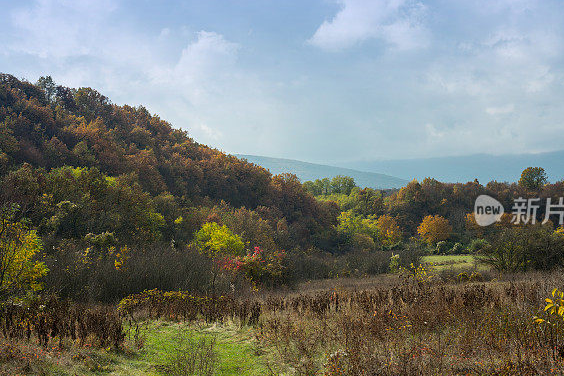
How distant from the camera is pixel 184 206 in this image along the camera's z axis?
60022 mm

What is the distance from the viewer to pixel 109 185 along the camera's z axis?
1825 inches

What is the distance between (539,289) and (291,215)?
6546 cm

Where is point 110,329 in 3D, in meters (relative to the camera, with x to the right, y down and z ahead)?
(-4.10, 3.40, 9.87)

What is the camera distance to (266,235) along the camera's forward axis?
174ft

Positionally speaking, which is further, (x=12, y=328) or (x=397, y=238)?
(x=397, y=238)

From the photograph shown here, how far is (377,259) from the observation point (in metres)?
45.1

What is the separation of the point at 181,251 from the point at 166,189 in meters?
32.3

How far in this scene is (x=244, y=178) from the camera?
76.0 metres

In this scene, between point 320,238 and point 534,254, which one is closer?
point 534,254

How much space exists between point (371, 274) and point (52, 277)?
29474 mm

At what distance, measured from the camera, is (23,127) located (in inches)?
2364

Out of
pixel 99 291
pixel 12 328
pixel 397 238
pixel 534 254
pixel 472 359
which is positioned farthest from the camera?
pixel 397 238

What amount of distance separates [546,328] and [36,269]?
48.0ft

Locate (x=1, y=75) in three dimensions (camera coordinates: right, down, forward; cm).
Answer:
(-4753, -1891, 7296)

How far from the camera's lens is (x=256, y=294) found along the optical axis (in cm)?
2407

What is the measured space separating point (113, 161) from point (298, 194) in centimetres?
3314

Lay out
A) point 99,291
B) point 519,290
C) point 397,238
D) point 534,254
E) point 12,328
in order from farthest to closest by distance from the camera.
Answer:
point 397,238 → point 534,254 → point 99,291 → point 519,290 → point 12,328

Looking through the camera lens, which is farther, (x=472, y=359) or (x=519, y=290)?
(x=519, y=290)

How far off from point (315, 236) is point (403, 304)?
60.8 meters

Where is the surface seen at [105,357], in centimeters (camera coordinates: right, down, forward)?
(-367, 354, 855)

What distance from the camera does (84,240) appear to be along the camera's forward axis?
30237 mm

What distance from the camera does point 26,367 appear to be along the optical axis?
261 inches
